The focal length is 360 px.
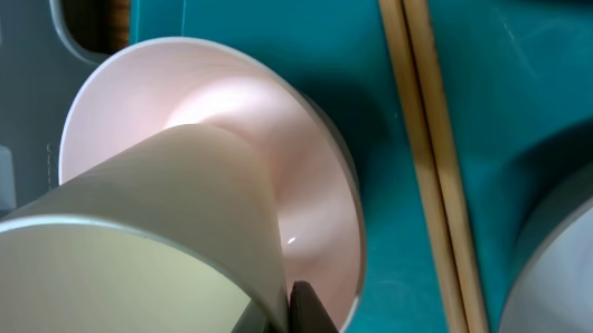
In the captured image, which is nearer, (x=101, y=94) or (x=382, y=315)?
(x=101, y=94)

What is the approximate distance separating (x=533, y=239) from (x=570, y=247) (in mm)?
10

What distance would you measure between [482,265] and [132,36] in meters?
0.169

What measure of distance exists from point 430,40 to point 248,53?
70mm

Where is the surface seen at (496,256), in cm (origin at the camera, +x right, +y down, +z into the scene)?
(7.3, 3.3, 13.5)

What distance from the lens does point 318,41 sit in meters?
0.139

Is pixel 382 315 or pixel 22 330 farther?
pixel 382 315

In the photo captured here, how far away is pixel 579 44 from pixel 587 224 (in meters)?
0.055

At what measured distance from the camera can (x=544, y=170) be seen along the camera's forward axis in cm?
12.3

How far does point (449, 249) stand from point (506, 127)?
48mm

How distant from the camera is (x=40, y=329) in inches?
3.46

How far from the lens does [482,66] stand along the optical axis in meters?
0.122

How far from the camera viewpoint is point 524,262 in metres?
0.122

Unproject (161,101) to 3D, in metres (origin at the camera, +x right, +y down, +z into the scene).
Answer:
(-0.053, -0.026, 0.140)

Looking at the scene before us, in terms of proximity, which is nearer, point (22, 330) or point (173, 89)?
point (22, 330)

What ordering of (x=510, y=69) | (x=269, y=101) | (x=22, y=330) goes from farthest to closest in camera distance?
(x=269, y=101) > (x=510, y=69) > (x=22, y=330)

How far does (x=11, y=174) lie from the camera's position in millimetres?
142

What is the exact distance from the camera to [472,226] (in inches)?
5.32

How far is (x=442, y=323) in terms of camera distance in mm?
148

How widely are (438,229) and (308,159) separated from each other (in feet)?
0.181

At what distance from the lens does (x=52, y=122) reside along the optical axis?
15.2cm

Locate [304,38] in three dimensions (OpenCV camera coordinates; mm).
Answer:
(3, -49, 140)

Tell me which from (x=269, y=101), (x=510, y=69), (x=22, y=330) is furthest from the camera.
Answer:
(x=269, y=101)
